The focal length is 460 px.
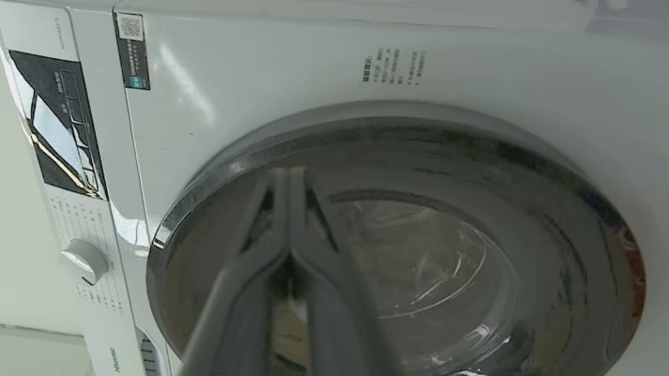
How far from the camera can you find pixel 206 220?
0.411m

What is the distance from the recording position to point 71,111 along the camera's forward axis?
40.6 cm

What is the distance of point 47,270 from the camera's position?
1354 mm

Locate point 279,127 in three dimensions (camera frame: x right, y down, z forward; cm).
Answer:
(-4.7, -5.1, 38.1)

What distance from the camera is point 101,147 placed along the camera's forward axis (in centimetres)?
42.3

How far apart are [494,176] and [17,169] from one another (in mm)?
1223

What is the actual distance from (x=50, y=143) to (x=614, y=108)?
0.509 m

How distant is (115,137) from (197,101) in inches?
3.73

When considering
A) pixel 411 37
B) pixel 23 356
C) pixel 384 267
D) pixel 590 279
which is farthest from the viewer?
pixel 23 356

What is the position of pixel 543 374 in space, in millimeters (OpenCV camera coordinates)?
(223, 200, 535)

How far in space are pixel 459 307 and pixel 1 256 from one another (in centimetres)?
138.7

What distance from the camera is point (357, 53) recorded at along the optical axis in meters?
0.362

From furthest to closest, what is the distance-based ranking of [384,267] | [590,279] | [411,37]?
1. [384,267]
2. [590,279]
3. [411,37]

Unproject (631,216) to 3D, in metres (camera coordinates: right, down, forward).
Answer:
(0.269, 0.025, 0.450)

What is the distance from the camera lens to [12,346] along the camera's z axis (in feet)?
4.859

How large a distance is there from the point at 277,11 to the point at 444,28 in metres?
0.128

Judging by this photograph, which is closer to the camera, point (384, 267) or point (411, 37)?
point (411, 37)

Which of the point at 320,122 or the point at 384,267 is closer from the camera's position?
the point at 320,122

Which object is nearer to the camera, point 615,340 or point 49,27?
point 49,27

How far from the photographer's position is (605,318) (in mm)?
466

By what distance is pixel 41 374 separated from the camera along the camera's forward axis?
1410 mm

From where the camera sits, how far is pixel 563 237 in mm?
416

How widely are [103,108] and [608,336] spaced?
52.5 cm
